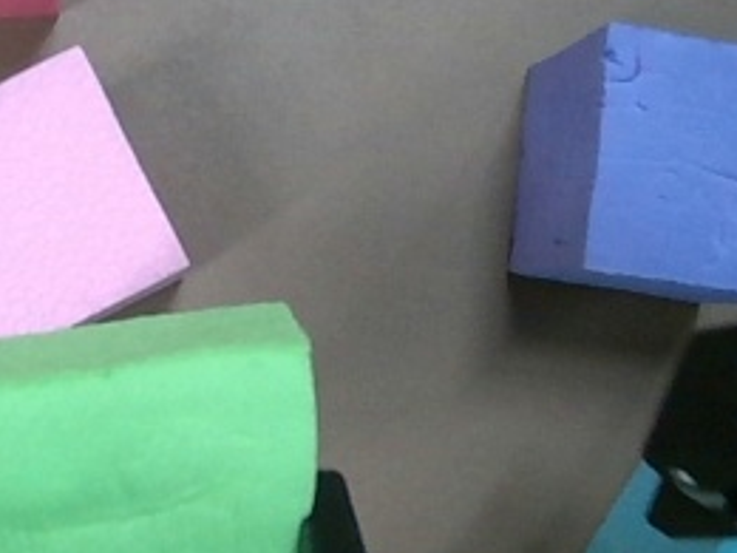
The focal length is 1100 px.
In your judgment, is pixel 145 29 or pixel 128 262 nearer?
pixel 128 262

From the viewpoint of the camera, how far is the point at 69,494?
0.451 ft

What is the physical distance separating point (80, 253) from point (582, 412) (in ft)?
0.52

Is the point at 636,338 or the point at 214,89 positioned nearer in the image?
the point at 214,89

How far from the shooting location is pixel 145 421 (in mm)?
139

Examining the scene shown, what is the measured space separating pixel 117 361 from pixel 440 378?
0.20 m

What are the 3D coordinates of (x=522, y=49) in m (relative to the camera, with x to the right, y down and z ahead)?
(0.046, -0.068, 0.336)

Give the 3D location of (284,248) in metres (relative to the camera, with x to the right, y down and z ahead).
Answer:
(-0.025, -0.008, 0.320)

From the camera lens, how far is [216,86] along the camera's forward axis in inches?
12.52

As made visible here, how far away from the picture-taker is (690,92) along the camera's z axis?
0.926ft

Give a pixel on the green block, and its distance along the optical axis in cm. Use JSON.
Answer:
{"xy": [100, 545], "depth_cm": 13.9}

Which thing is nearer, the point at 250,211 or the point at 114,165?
the point at 114,165

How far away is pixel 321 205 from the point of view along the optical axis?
0.32 metres

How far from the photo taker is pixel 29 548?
0.450ft

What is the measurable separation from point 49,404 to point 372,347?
0.19m

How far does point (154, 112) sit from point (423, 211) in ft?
0.28

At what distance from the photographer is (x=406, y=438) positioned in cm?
32.4

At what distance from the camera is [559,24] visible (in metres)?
0.34
